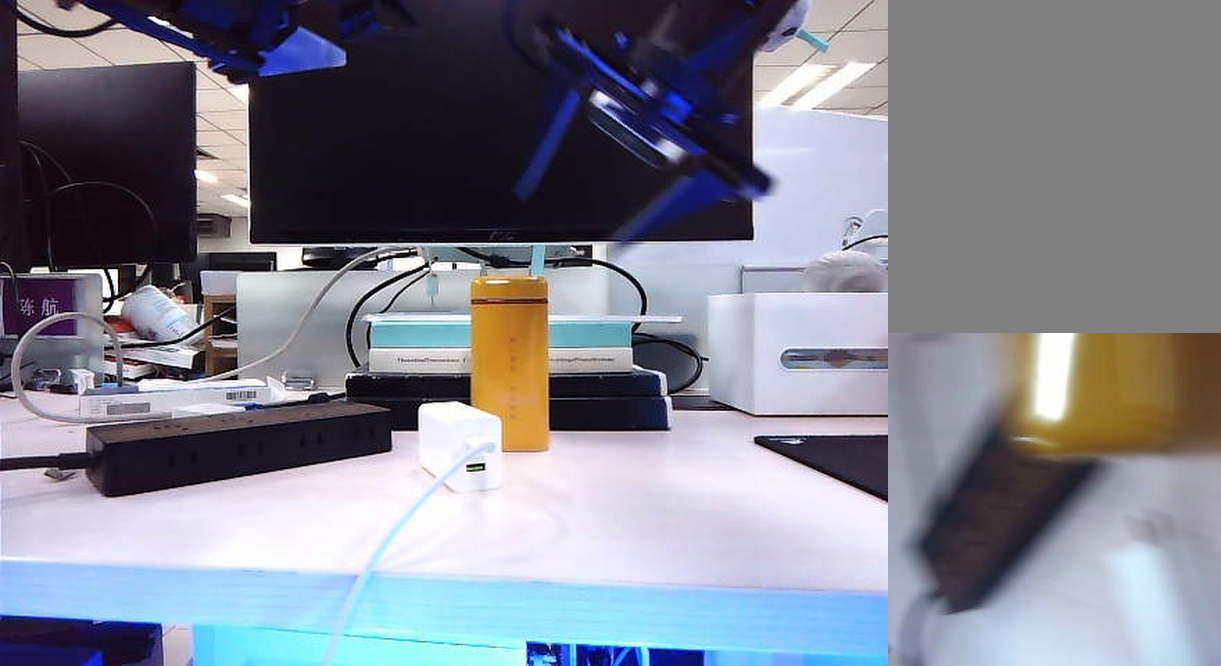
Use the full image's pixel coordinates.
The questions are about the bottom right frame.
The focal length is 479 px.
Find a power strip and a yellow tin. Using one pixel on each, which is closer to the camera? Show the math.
Power strip: at (997, 530), depth ≈ 32.0 cm
Yellow tin: at (1165, 367), depth ≈ 12.2 cm
Comparison: 12.2 < 32.0
Closer: yellow tin
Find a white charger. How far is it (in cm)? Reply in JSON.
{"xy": [1149, 614], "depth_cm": 28.8}
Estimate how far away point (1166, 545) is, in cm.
27.6
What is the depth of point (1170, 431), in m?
0.126
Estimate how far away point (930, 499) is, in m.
0.420
